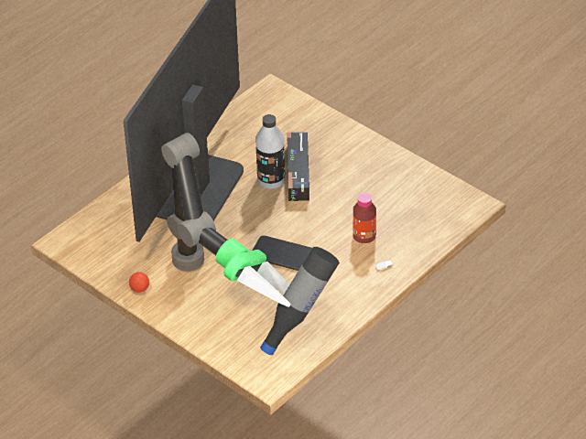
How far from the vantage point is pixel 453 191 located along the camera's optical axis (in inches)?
164.57

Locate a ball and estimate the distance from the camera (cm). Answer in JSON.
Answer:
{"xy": [138, 282], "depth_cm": 394.6}

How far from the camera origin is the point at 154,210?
3.999 meters

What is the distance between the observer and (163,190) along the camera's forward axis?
4021 millimetres

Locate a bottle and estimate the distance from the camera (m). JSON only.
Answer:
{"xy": [270, 154], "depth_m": 4.128}

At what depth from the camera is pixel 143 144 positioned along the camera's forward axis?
3.847 metres

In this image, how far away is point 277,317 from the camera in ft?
12.185

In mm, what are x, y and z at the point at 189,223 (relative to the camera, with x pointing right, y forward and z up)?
(-203, 3765, -8)

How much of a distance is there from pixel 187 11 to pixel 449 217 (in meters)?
1.865

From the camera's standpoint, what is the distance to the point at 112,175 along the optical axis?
522.9 centimetres

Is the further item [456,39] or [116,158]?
[456,39]

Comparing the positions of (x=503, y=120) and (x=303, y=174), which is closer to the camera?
(x=303, y=174)

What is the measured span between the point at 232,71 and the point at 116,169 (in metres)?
1.076

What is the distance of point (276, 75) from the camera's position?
552.5cm

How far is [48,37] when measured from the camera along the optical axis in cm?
567.6

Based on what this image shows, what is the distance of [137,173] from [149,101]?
0.488ft

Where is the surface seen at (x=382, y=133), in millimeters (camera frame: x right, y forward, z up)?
(249, 5330, 239)

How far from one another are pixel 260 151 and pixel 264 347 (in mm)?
559

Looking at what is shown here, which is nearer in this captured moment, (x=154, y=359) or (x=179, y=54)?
(x=179, y=54)
